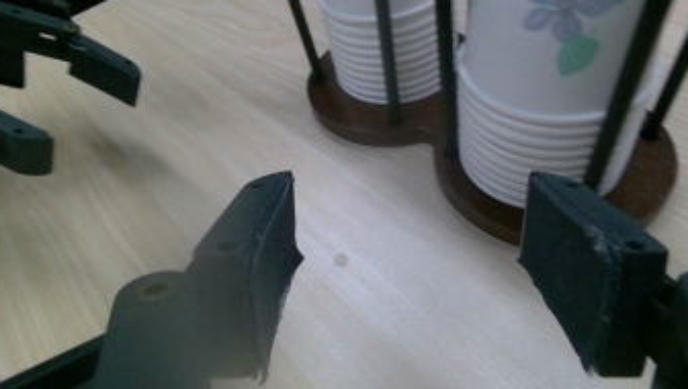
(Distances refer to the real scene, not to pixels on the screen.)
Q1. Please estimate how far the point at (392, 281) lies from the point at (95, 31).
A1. 0.37 m

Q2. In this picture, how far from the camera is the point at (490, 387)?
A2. 0.16 m

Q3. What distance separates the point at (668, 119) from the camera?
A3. 0.21 m

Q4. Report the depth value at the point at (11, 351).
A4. 0.21 m

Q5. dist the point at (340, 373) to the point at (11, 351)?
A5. 0.15 m

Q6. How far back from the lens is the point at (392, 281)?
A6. 0.19 m

